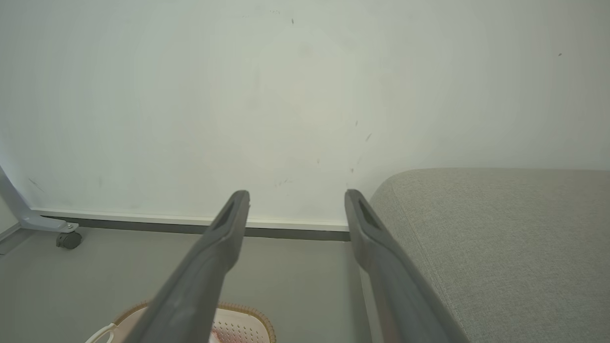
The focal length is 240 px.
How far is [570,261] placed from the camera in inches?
9.07

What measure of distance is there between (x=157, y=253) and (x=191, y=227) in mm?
121

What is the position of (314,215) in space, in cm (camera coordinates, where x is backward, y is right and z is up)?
(-69.0, 2.8, -12.7)

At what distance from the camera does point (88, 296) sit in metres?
0.580

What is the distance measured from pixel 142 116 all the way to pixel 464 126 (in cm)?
77.5

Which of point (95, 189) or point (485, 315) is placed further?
point (95, 189)

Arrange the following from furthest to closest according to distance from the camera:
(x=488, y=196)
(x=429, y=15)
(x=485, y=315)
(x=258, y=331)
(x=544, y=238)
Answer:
(x=429, y=15)
(x=258, y=331)
(x=488, y=196)
(x=544, y=238)
(x=485, y=315)

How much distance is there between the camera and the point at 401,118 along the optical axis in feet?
1.799

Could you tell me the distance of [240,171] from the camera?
25.57 inches

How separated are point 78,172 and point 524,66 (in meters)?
1.176

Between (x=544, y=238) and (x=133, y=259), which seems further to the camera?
(x=133, y=259)

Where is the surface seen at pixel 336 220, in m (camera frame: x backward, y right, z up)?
(-0.690, 0.093, -0.142)

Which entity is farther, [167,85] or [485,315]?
[167,85]

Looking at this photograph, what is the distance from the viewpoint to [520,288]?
0.718ft

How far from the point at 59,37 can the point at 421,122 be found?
0.854m

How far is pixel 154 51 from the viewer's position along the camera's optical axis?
53.9 centimetres

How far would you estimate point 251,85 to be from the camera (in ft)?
1.809

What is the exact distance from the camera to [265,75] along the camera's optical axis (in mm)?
539

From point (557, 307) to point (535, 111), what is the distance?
0.486 metres

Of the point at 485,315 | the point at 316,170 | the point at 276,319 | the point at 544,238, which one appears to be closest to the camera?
the point at 485,315

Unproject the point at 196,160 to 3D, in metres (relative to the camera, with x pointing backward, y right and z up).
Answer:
(-0.649, -0.293, 0.030)

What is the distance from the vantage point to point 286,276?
624 millimetres

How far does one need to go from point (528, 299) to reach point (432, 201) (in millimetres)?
172
